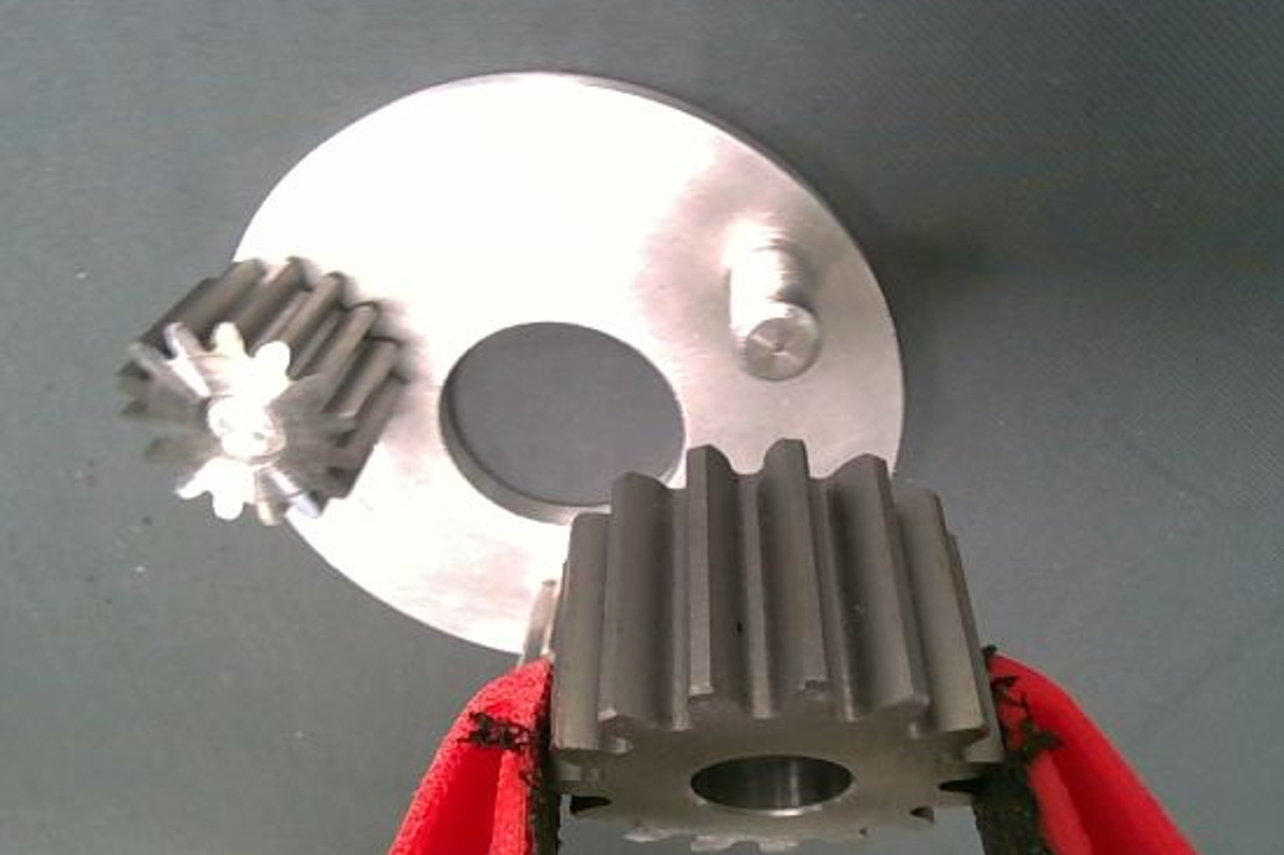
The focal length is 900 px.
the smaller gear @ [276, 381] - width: 4.3 centimeters
